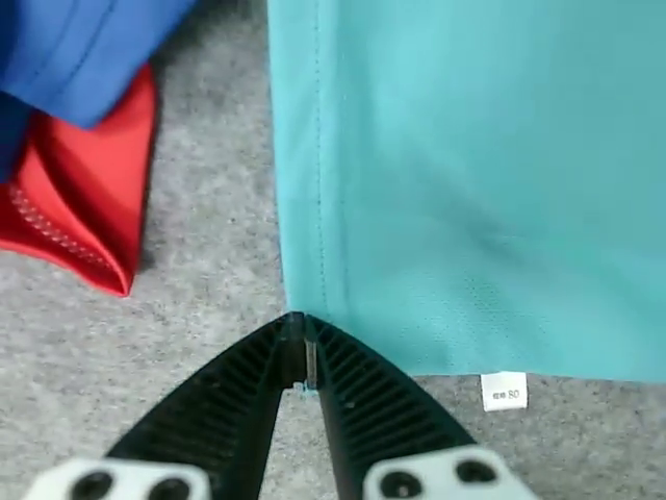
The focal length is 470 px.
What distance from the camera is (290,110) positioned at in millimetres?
124

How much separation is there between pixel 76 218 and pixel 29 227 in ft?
0.046

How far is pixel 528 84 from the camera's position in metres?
0.128

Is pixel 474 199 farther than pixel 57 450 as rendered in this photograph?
No

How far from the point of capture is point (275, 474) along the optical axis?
0.621 feet

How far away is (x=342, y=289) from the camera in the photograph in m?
0.145

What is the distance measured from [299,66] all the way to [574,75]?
0.074 m

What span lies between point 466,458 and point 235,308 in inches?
3.80

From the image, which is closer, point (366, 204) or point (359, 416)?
point (359, 416)

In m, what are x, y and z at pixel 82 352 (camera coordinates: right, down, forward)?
(-0.083, 0.037, 0.165)

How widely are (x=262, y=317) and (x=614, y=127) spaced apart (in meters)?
0.119

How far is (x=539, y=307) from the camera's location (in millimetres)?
145

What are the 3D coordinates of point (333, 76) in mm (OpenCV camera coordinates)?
(3, -43, 122)

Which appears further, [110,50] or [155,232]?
[155,232]

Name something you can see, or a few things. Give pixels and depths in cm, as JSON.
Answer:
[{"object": "blue shirt", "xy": [84, 42], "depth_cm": 10.4}, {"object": "red shirt", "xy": [73, 207], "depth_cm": 13.1}, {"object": "small white tag", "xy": [505, 394], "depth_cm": 17.2}, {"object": "teal shirt", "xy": [468, 186], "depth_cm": 13.5}]

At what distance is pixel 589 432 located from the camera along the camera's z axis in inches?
7.07

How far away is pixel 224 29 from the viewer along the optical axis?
0.123 metres

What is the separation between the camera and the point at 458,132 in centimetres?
13.2
